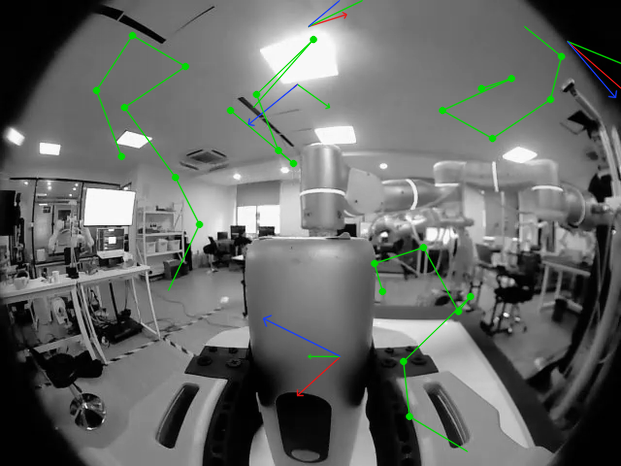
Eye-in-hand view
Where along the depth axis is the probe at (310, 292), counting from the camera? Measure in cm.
7 cm
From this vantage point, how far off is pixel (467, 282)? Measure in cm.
249 cm
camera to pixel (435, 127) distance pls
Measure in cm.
236 cm
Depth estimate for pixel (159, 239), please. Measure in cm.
354 cm
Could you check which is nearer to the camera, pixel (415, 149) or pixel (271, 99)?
pixel (271, 99)
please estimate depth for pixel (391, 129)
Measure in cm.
270 cm
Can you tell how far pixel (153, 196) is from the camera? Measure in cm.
351 cm
